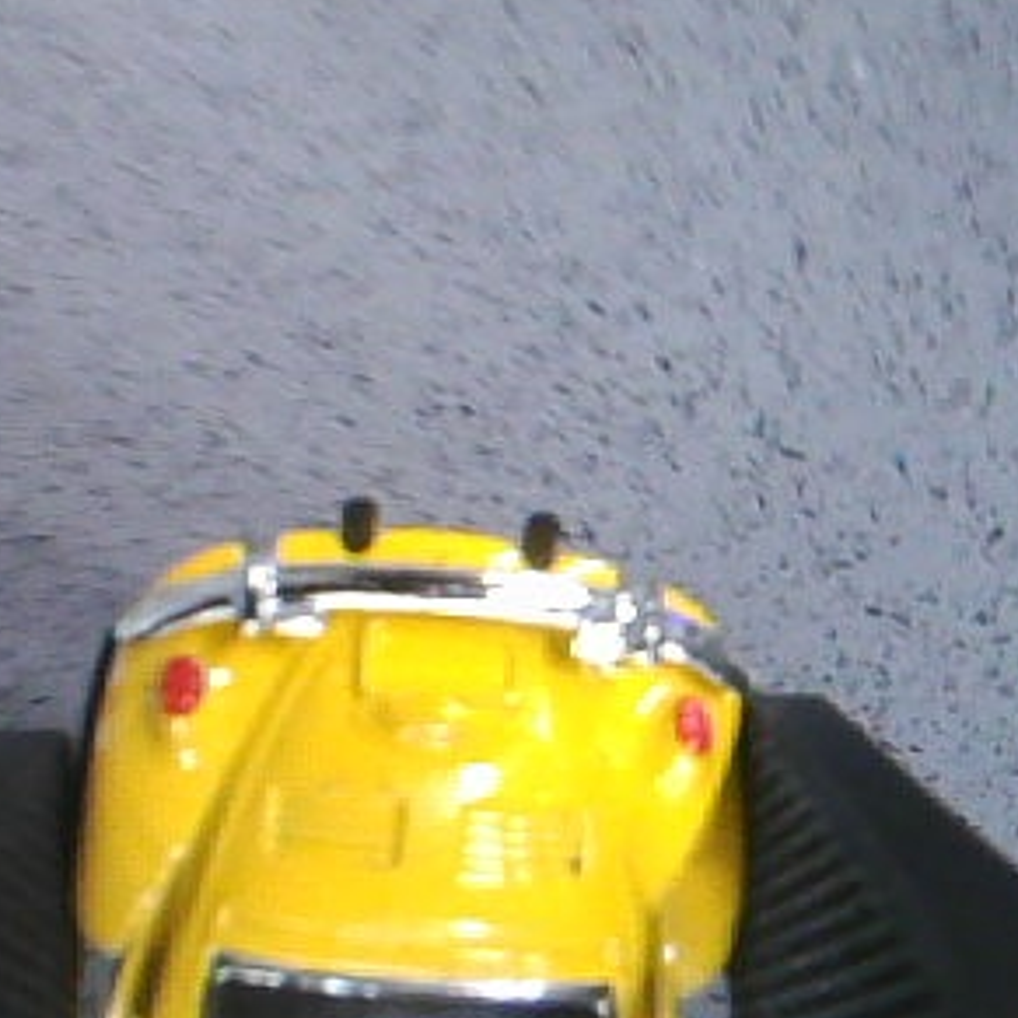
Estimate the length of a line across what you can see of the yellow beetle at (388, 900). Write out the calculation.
Physical span ≈ 4.3 cm
Opposite edges: (75, 900), (739, 900)
Span in the image = 739 - 75 = 664 px
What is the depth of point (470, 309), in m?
0.32
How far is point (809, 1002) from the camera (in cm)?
10.1
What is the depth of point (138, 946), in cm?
10.3
